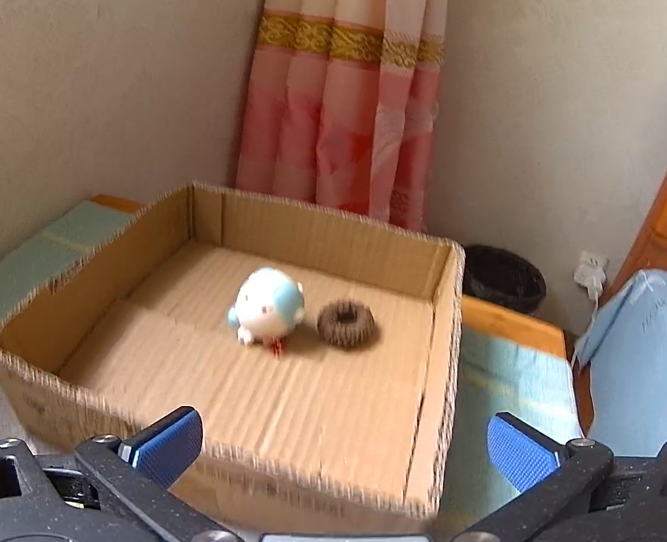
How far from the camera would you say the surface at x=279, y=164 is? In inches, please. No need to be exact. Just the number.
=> 32
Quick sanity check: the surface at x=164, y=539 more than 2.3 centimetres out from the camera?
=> Yes
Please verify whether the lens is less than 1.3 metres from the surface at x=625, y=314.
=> Yes
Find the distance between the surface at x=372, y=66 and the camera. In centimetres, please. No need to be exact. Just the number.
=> 71
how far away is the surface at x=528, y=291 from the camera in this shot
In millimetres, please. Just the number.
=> 1079
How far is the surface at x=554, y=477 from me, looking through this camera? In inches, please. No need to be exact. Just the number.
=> 3
